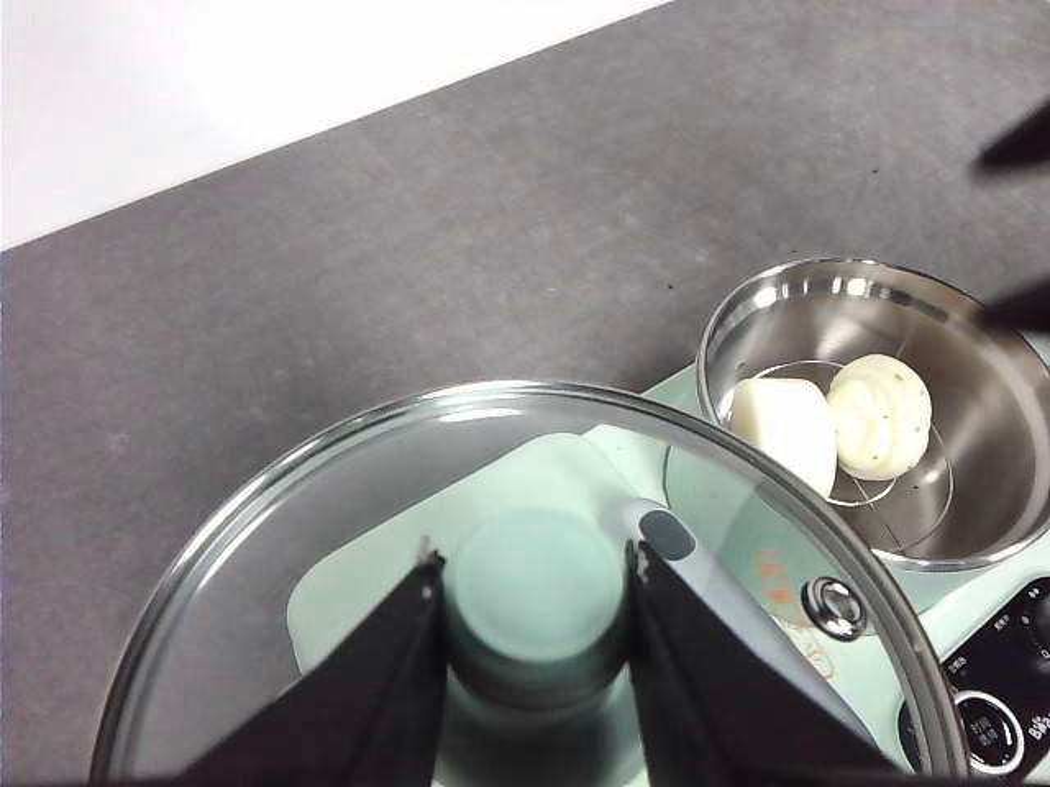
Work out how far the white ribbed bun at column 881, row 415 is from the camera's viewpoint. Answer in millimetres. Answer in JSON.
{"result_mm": 344}

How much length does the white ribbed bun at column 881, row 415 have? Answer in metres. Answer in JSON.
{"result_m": 0.061}

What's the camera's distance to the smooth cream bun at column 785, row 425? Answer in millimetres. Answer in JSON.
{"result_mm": 338}

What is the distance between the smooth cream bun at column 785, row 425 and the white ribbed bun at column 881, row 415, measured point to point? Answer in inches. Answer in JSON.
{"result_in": 1.9}

